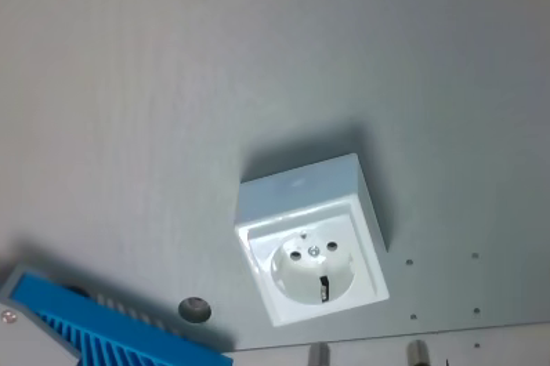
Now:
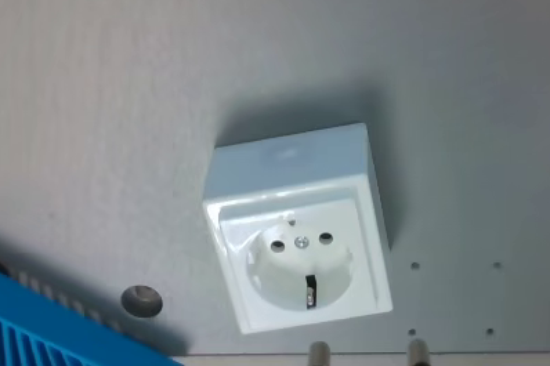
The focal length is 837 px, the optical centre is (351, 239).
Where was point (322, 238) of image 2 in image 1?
[329, 246]
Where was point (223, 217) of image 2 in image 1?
[250, 237]
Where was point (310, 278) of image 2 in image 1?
[323, 278]
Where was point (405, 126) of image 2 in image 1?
[387, 152]
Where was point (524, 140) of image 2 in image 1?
[483, 154]
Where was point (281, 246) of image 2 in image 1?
[298, 255]
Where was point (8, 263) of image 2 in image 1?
[88, 288]
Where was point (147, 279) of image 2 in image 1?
[197, 292]
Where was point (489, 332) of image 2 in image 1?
[476, 311]
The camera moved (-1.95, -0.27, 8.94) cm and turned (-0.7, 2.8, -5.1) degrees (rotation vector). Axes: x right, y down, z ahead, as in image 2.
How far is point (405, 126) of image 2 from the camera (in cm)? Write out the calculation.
In image 1: (387, 152)
Lens distortion: small
Without the rotation = (387, 152) rotated by (0.7, -2.8, 5.1) degrees = (354, 143)
Disparity in x = 354 - 405 = -51 px
Pixels from centre = 354 - 351 = 3 px
Depth = (focal length * move right - pixels from centre * move ahead) / disparity = (837 * (-1.95) - 3 * 8.94) / (-51) = (-1632.15 - 26.82) / (-51) = -1658.97 / (-51) = 32.5 cm
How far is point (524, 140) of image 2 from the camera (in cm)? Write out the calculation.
In image 1: (483, 154)
Lens distortion: small
Without the rotation = (483, 154) rotated by (0.7, -2.8, 5.1) degrees = (449, 154)
Disparity in x = 449 - 524 = -75 px
Pixels from centre = 449 - 351 = 98 px
Depth = (focal length * move right - pixels from centre * move ahead) / disparity = (837 * (-1.95) - 98 * 8.94) / (-75) = (-1632.15 - 876.12) / (-75) = -2508.27 / (-75) = 33.4 cm
